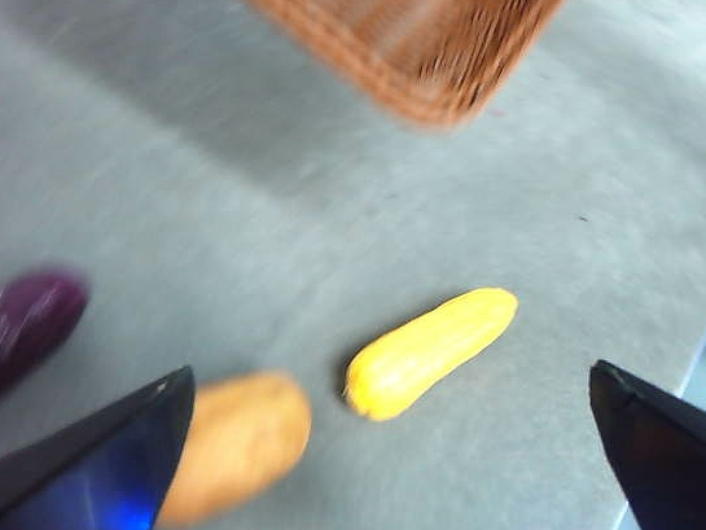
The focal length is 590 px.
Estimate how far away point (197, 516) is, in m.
0.29
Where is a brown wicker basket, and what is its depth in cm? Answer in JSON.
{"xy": [426, 29], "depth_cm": 41.7}
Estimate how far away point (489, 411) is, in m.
0.38
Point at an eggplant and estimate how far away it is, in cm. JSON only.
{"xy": [29, 318], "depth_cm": 31.9}
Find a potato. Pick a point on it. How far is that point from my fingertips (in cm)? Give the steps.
Where the fingertips would meet: at (394, 383), depth: about 13.3 cm
Potato: at (248, 434), depth: about 28.9 cm
Forward = object depth - fingertip depth = 28.9 - 13.3 = 15.6 cm
Right of the fingertips: about -7.2 cm
Down from the fingertips: about 5.7 cm
Distance = sqrt(forward^2 + right^2 + down^2) = sqrt(15.6^2 + (-7.2)^2 + 5.7^2) = 18.1 cm
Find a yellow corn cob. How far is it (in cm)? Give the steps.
Pixel: (406, 360)
Opposite edges: (410, 322), (449, 372)
Span in pixels = sqrt((449 - 410)^2 + (372 - 322)^2) = 63 px
True span: about 3.9 cm
Distance from the camera = focal length * true span / span in pixels = 590 * 3.9 / 63 = 36.5 cm
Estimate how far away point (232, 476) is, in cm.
28.2
